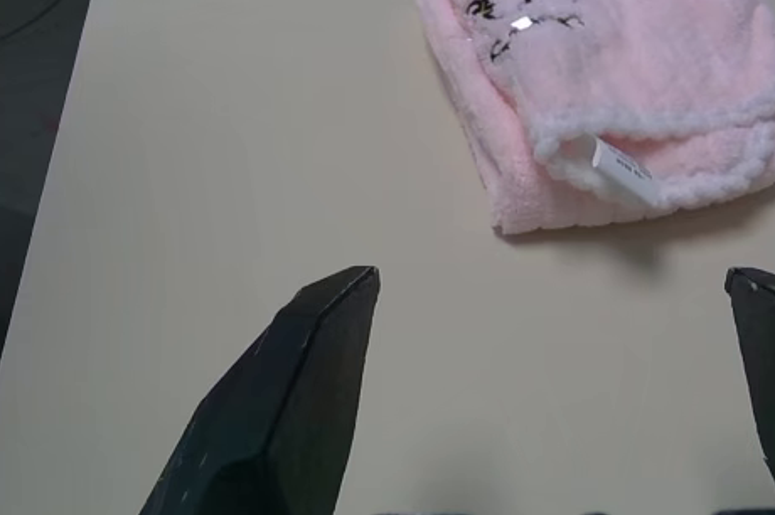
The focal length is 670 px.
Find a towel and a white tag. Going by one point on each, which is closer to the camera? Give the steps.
Towel: pixel (603, 29), depth ≈ 23.8 cm
White tag: pixel (612, 160), depth ≈ 19.8 cm
Compare the depths: 19.8 < 23.8
Closer: white tag
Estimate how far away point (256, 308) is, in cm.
19.9
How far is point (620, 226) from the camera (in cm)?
22.8
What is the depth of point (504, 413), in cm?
18.3
